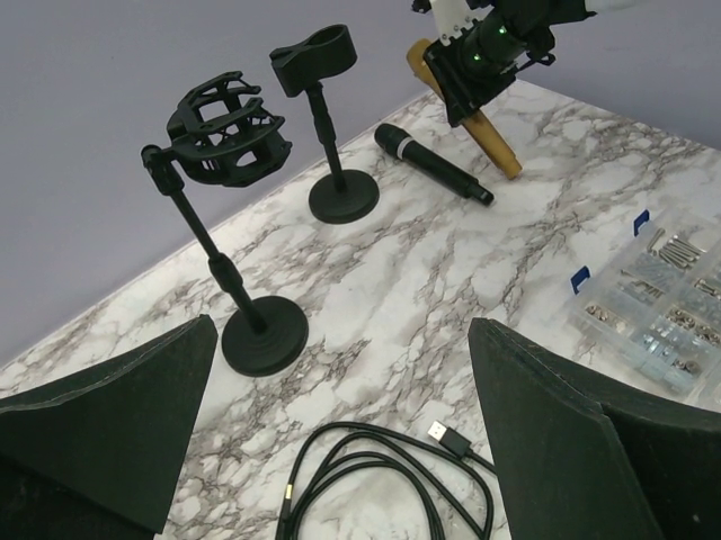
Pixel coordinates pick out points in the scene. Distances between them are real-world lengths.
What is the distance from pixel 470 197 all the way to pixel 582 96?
0.338 meters

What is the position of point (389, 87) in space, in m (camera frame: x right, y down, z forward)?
(0.046, -0.337, 0.787)

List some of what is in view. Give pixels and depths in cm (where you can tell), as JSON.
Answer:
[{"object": "clip stand", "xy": [323, 115], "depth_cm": 57.1}, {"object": "shock-mount stand", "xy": [220, 141], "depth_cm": 33.6}, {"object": "coiled black cable", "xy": [381, 460]}]

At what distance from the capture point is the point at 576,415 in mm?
77

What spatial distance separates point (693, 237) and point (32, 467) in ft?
2.156

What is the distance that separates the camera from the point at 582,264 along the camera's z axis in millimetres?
542

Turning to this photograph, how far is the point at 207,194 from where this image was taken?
674 millimetres

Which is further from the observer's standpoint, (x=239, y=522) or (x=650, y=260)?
(x=650, y=260)

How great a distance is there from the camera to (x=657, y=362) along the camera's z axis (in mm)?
440

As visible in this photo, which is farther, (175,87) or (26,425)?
(175,87)

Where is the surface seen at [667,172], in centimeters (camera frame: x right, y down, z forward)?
(42.5, -14.4, 61.0)

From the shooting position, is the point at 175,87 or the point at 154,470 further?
the point at 175,87

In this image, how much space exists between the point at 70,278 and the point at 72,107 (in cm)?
23.4

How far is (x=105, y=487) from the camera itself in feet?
0.279

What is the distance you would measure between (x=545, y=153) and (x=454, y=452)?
48.0 centimetres

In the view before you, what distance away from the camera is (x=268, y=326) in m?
0.542

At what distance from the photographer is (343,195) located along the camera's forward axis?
2.204 ft

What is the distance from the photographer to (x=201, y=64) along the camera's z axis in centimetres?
56.8
